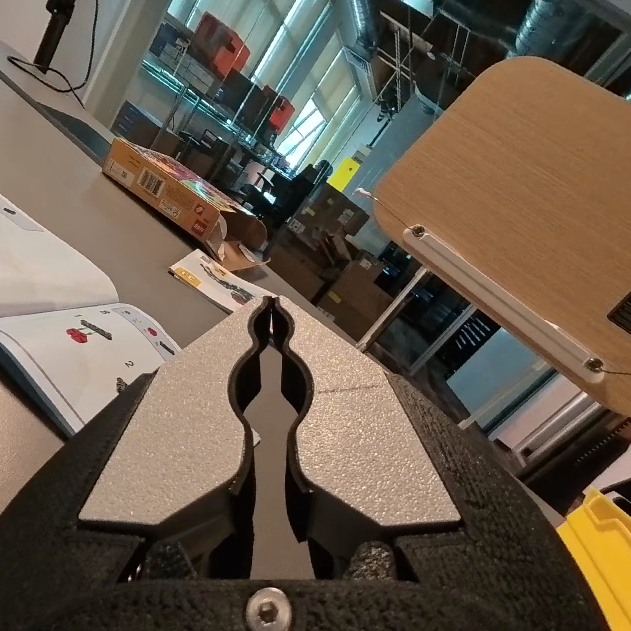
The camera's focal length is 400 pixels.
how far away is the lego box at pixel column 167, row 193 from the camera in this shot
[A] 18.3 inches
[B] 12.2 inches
[A]
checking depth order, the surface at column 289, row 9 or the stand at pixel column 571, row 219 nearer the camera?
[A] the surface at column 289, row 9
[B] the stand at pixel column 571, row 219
[B]
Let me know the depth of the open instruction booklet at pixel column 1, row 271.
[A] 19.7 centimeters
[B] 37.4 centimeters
[A]
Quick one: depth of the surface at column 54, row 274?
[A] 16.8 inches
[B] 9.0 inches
[B]
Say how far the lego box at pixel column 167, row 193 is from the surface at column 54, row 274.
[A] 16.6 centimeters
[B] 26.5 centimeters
[B]
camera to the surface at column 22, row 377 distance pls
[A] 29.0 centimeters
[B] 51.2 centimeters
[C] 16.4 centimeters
[C]
